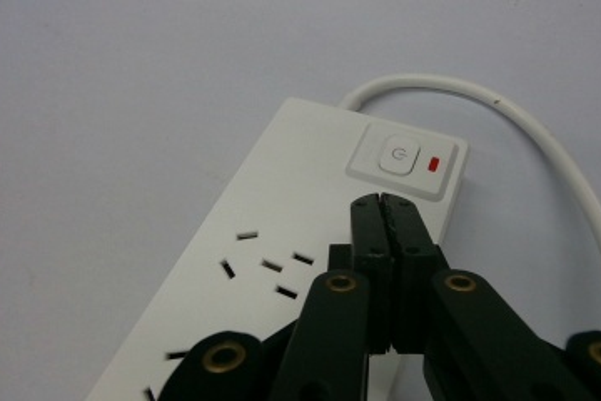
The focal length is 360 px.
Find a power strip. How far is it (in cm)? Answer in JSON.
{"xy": [333, 154], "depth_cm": 14.8}
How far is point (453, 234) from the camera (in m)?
0.153
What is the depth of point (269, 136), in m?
0.156
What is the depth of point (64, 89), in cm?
22.1
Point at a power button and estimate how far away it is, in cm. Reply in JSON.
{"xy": [401, 149], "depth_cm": 14.4}
